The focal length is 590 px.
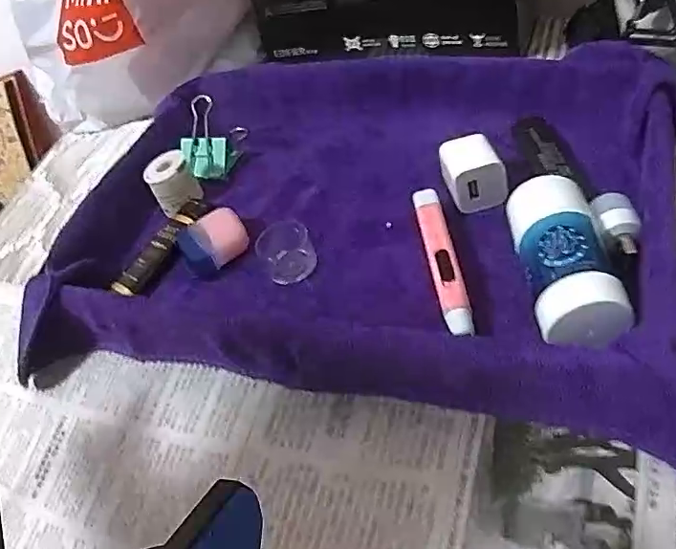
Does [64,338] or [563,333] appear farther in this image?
[64,338]

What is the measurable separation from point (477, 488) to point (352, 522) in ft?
0.160

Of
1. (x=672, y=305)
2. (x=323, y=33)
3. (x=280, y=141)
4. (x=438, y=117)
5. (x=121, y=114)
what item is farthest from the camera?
(x=121, y=114)

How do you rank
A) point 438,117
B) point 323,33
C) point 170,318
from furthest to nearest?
point 323,33 > point 438,117 > point 170,318

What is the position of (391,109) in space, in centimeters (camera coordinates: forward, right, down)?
(36.7, 3.1, -10.5)

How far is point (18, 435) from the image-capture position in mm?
290

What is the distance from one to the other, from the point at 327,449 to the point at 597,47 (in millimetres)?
274

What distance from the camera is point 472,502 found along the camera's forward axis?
0.197 metres

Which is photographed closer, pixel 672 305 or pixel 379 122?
pixel 672 305

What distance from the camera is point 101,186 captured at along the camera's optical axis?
14.22 inches

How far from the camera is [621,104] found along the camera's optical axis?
0.294 m

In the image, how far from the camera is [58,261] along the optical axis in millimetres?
321

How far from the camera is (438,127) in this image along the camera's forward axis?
347 millimetres

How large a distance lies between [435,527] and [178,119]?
327 millimetres

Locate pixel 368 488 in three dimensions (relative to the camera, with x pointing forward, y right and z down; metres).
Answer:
(0.214, 0.009, 0.080)

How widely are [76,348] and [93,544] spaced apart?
0.119 meters

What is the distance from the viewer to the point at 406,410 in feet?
0.758

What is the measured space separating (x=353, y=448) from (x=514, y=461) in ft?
0.210

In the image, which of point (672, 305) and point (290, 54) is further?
point (290, 54)

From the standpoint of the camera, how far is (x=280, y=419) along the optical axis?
0.809 ft

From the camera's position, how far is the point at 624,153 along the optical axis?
0.935 ft

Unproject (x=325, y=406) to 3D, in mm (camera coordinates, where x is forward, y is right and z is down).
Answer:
(244, -6, 55)

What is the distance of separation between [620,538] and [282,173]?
276mm
